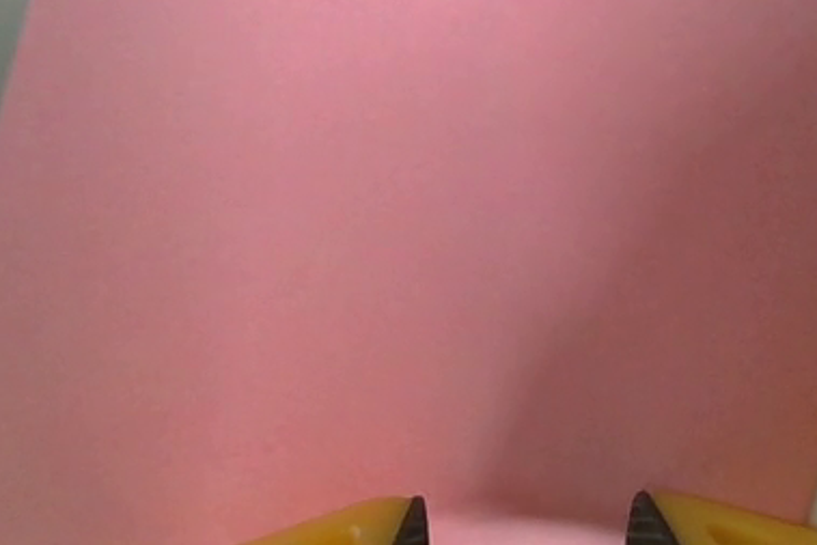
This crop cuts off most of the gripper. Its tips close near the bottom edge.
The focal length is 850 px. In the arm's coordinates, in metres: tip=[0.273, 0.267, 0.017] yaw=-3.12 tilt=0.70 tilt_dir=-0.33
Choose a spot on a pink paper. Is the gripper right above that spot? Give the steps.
Pink paper: pixel (471, 95)
Where the gripper would land: (569, 510)
Gap right in the image ~ -0.011 m
Gap up in the image ~ 0.047 m
Image right, in the arm's axes = (cos(yaw), sin(yaw)) = (cos(-3.12), sin(-3.12)) = (-1.000, -0.022)
Image up, in the arm's axes = (-sin(yaw), cos(yaw)) = (0.022, -1.000)
Move = gap right * image right + gap up * image up = -0.011 * (-1.000, -0.022) + 0.047 * (0.022, -1.000) = (0.012, -0.047) m
Target = tip + move = (0.273, 0.267) + (0.012, -0.047) = (0.285, 0.220) m
Distance to move = sqrt(0.012**2 + (-0.047)**2) = 0.049 m
Lined up (within 0.02 m)? 0.049 >= 0.02, so no
